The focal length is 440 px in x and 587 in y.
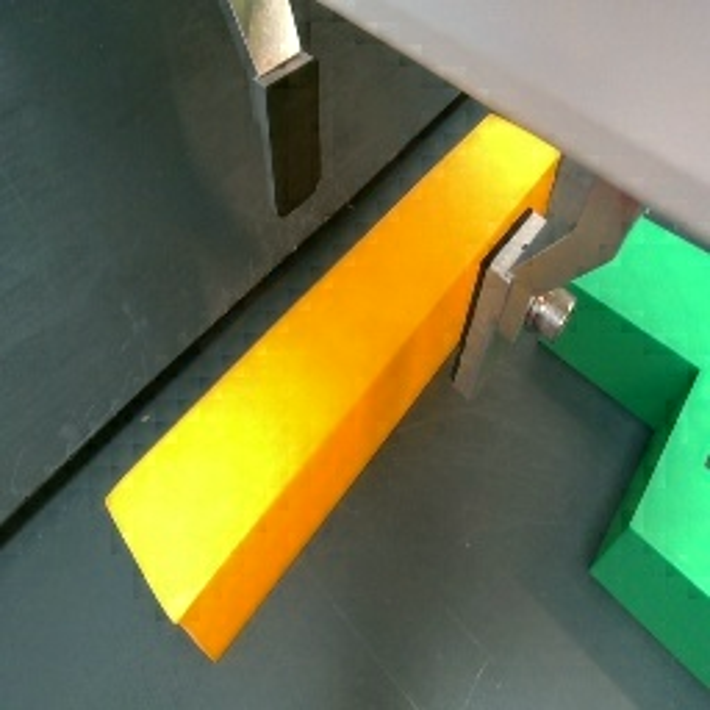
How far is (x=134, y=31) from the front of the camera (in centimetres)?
17.2

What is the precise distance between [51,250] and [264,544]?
114 mm

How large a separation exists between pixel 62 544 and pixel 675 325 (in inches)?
8.78

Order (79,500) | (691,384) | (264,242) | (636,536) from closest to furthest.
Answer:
(636,536), (691,384), (79,500), (264,242)

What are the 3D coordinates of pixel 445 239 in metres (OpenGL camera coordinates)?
(0.037, 0.034, -0.165)

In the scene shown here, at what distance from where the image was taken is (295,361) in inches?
5.54

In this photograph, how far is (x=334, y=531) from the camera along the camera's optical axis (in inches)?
5.98

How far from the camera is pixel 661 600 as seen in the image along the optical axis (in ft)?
0.397

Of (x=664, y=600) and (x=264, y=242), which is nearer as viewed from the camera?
(x=664, y=600)

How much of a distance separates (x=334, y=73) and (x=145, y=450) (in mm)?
162

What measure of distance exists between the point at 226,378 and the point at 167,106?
0.325ft

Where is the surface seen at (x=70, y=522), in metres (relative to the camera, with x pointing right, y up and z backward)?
(-0.101, -0.045, -0.158)

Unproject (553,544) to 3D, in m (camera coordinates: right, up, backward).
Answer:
(0.070, -0.047, -0.146)

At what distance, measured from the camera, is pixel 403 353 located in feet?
0.480

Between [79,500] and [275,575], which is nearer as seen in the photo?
[275,575]

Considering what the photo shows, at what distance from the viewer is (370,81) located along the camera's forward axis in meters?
0.233

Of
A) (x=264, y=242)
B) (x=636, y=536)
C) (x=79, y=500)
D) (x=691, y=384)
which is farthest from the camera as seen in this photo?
(x=264, y=242)

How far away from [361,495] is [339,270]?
6.2cm

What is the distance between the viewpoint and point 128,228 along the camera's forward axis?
171 millimetres

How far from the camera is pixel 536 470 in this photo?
0.521ft

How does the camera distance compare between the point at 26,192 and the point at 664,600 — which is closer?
the point at 664,600

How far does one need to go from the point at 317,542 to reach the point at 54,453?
0.326ft

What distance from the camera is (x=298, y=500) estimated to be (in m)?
0.130
